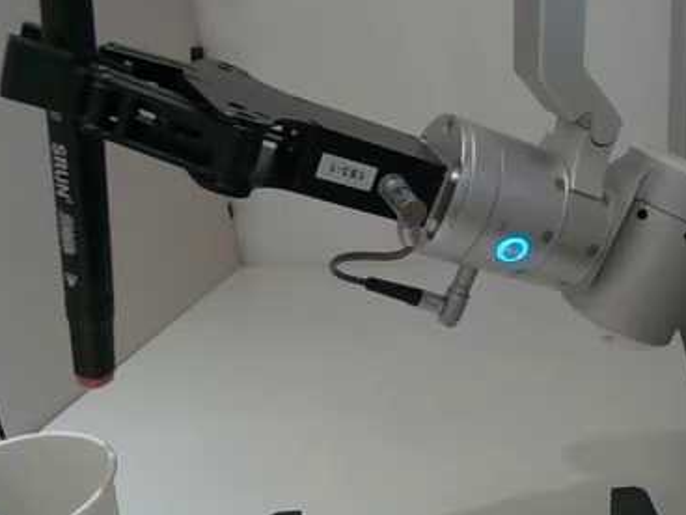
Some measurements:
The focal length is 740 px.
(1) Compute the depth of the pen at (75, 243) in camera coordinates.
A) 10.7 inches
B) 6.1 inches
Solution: A) 10.7 inches
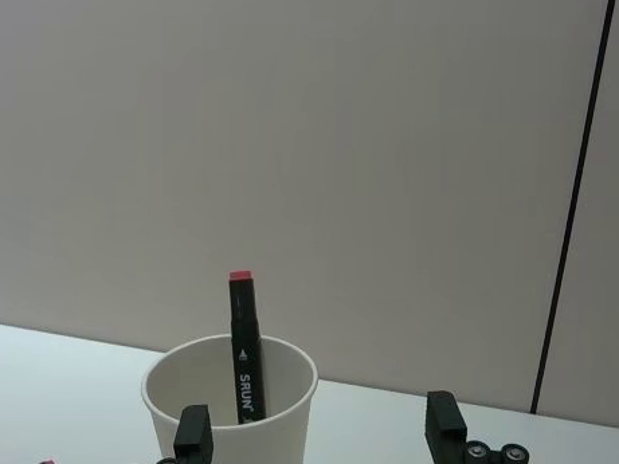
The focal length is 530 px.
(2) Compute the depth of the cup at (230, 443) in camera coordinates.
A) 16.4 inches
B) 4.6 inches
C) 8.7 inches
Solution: C) 8.7 inches
